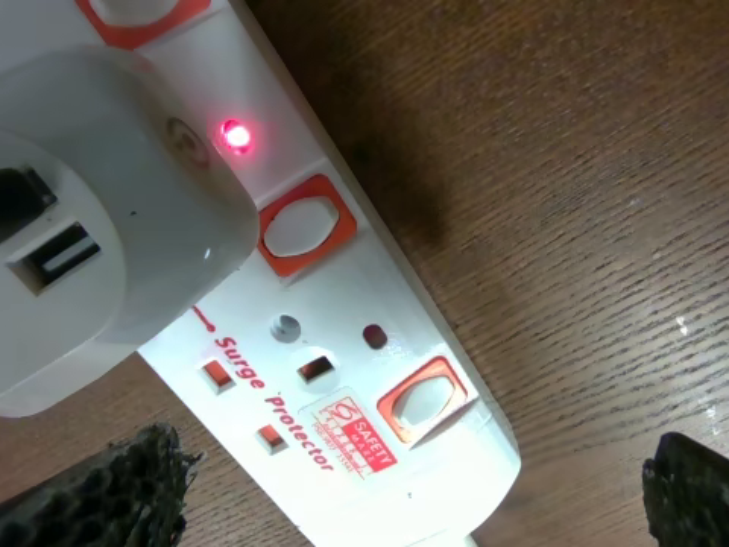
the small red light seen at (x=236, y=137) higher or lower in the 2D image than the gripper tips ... higher
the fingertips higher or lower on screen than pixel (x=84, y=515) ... higher
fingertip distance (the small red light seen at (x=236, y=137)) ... 2.9 inches
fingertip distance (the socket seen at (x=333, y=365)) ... 1.4 inches
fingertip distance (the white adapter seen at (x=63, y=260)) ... 2.7 inches
